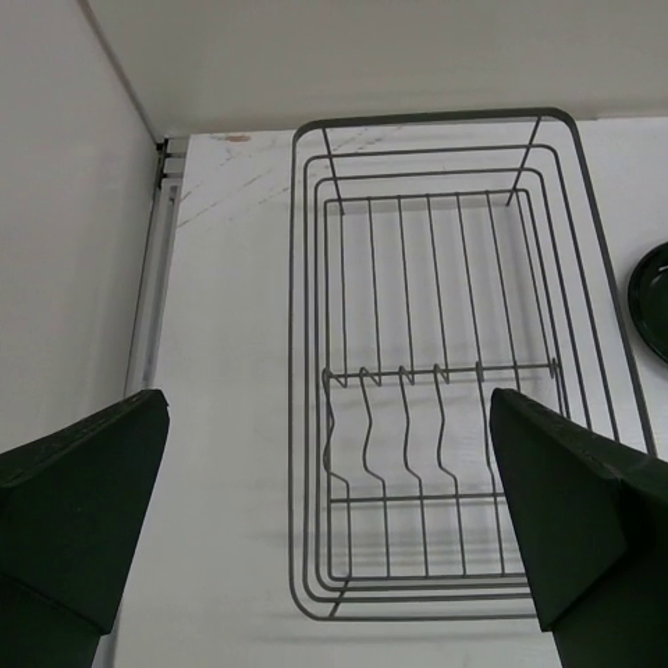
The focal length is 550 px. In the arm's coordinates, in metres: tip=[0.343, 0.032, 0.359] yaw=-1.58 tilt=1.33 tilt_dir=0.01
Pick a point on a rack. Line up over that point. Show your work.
Rack: pixel (450, 270)
Where the gripper would land: (360, 531)
Offset right in the image ≈ 0.093 m
Offset up in the image ≈ 0.247 m
Image right, in the arm's axes = (cos(yaw), sin(yaw)) = (cos(-1.58), sin(-1.58)) = (-0.009, -1.000)
Image up, in the arm's axes = (-sin(yaw), cos(yaw)) = (1.000, -0.009)
Move = offset right × image right + offset up × image up = 0.093 × (-0.009, -1.000) + 0.247 × (1.000, -0.009) = (0.246, -0.095) m
Goal = tip + move = (0.343, 0.032) + (0.246, -0.095) = (0.589, -0.063) m
Distance to move = √(0.246² + (-0.095)²) = 0.264 m
Lined up already (within 0.02 m)? 0.264 ≥ 0.02, so no
